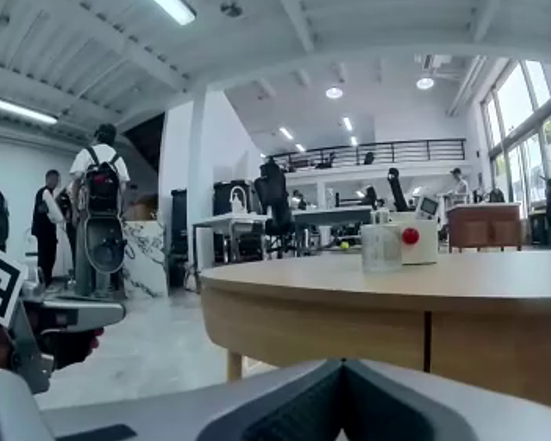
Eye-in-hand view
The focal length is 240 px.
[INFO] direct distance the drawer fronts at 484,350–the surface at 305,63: 322 cm.
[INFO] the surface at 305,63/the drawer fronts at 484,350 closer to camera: The drawer fronts at 484,350.
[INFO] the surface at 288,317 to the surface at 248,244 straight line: 279 cm.
